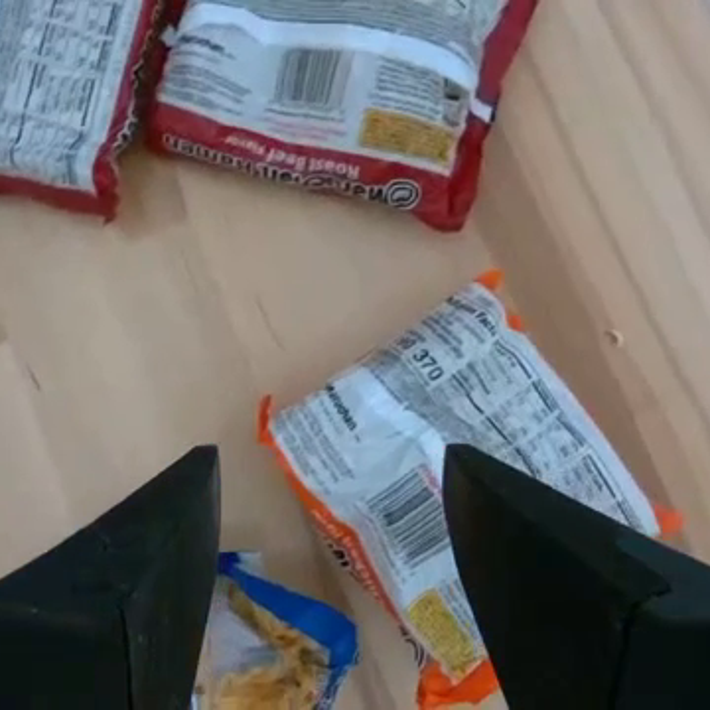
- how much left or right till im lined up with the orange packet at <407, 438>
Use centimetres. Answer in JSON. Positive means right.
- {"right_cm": 3.4}
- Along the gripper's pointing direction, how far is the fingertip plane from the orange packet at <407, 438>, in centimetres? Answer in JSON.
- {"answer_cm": 10.8}
